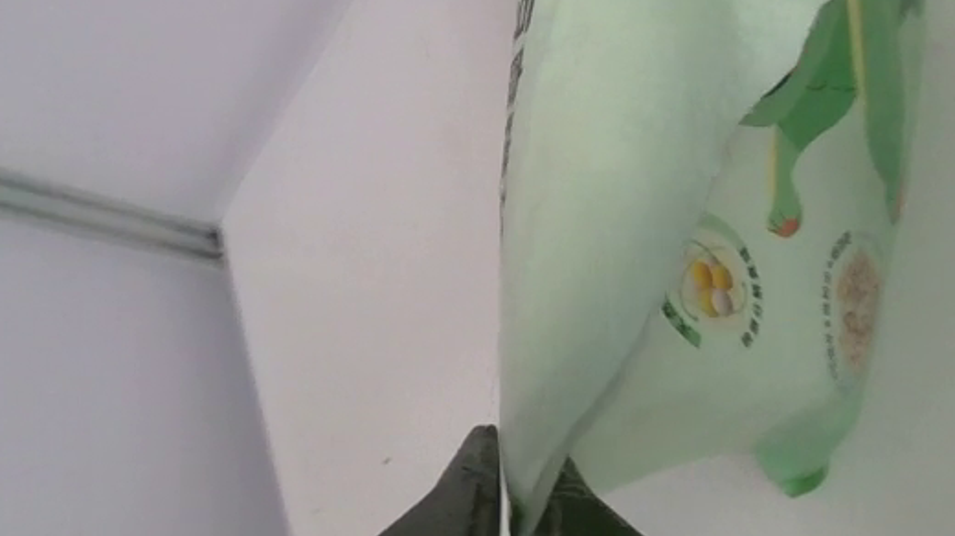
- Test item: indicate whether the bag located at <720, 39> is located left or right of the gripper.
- Right.
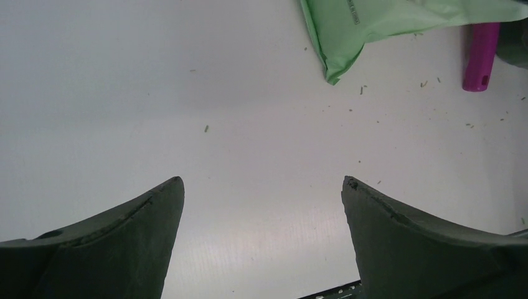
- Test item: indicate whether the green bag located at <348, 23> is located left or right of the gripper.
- Right.
